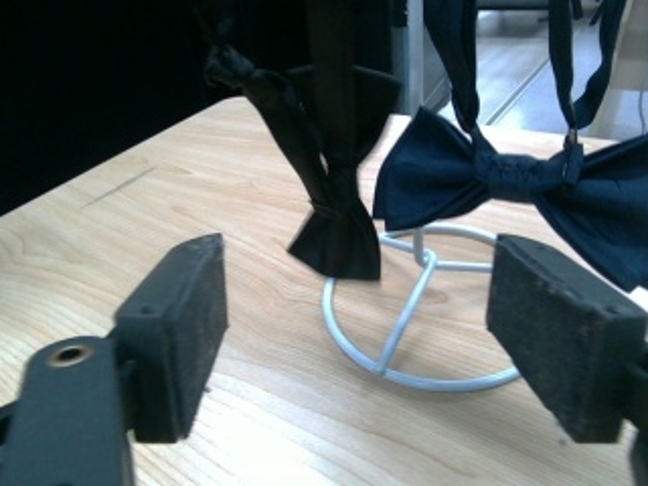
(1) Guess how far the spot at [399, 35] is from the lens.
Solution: About 55.4 inches
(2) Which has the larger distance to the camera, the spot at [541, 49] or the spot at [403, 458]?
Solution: The spot at [541, 49]
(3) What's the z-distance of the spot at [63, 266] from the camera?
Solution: About 13.6 inches
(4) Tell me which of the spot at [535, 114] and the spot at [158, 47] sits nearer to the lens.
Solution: The spot at [158, 47]
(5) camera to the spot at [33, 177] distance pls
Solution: About 39.4 inches
